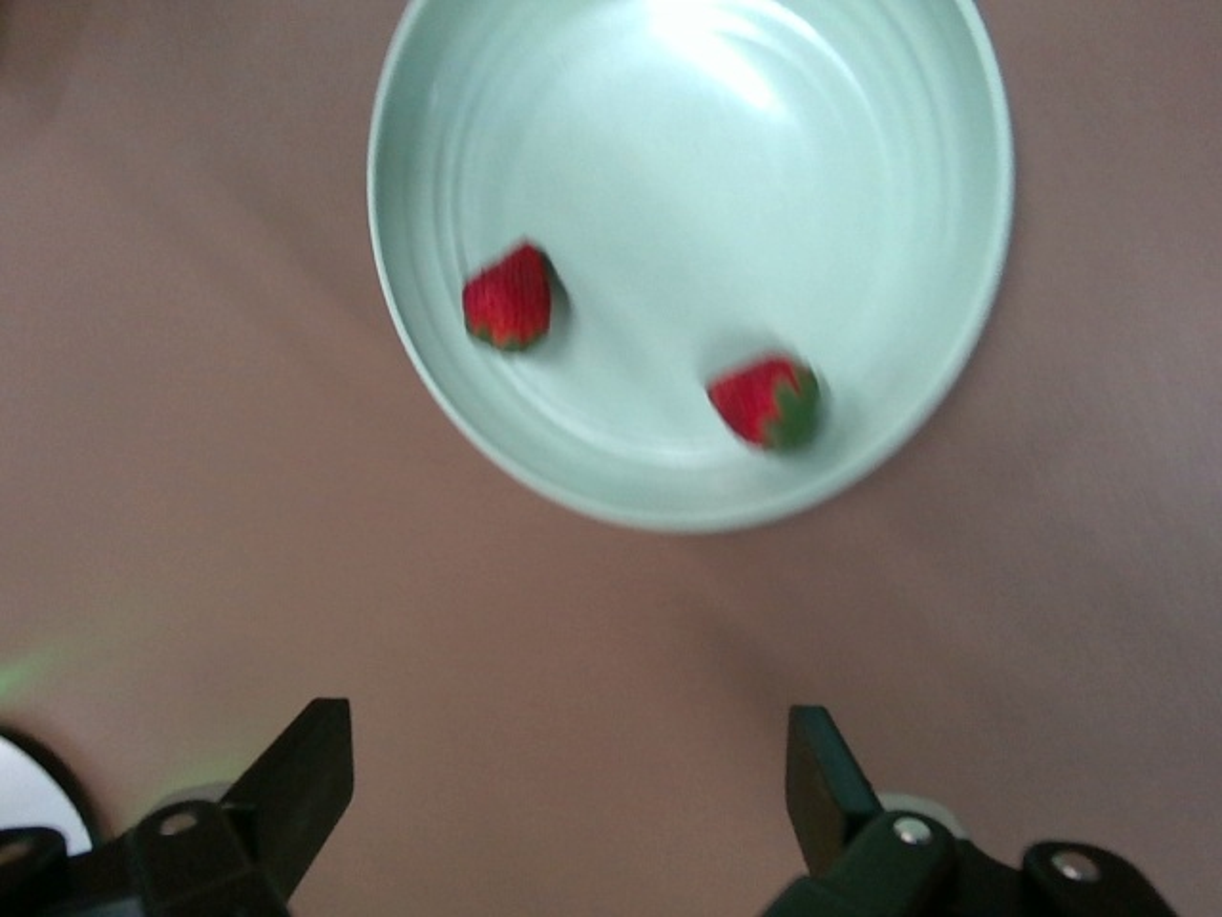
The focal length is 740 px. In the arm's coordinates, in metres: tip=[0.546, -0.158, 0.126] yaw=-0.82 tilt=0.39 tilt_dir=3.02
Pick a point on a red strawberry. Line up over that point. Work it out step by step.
Red strawberry: pixel (506, 297)
Going straight down, the gripper lands at: (692, 519)
Offset right in the image ≈ -0.061 m
Offset up in the image ≈ 0.084 m
Image right, in the arm's axes = (cos(yaw), sin(yaw)) = (cos(-0.82), sin(-0.82)) = (0.682, -0.731)
Image up, in the arm's axes = (-sin(yaw), cos(yaw)) = (0.731, 0.682)
Move = offset right * image right + offset up * image up = -0.061 * (0.682, -0.731) + 0.084 * (0.731, 0.682) = (0.020, 0.102) m
Target = tip + move = (0.546, -0.158) + (0.020, 0.102) = (0.566, -0.056) m
Length of the move = sqrt(0.020^2 + 0.102^2) = 0.104 m
Lined up before the move (within 0.02 m)? 0.104 >= 0.02, so no
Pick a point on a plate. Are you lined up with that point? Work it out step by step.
Plate: pixel (745, 176)
Going straight down, the gripper lands at: (692, 519)
Offset right in the image ≈ 0.017 m
Offset up in the image ≈ 0.121 m
Image right, in the arm's axes = (cos(yaw), sin(yaw)) = (cos(-0.82), sin(-0.82)) = (0.682, -0.731)
Image up, in the arm's axes = (-sin(yaw), cos(yaw)) = (0.731, 0.682)
Move = offset right * image right + offset up * image up = 0.017 * (0.682, -0.731) + 0.121 * (0.731, 0.682) = (0.100, 0.070) m
Target = tip + move = (0.546, -0.158) + (0.100, 0.070) = (0.646, -0.088) m
Length of the move = sqrt(0.100^2 + 0.070^2) = 0.122 m
Lined up (within 0.02 m)? 0.122 >= 0.02, so no
